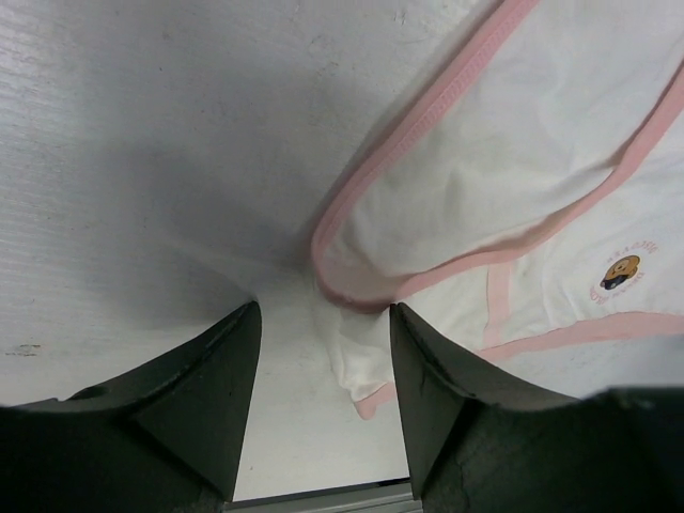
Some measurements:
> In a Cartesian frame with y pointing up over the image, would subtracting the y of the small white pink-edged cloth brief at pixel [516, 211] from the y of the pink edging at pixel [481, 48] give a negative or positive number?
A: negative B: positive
B
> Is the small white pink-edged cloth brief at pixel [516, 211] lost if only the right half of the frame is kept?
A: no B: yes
A
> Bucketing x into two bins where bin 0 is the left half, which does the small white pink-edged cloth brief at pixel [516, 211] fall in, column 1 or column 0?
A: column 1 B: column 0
A
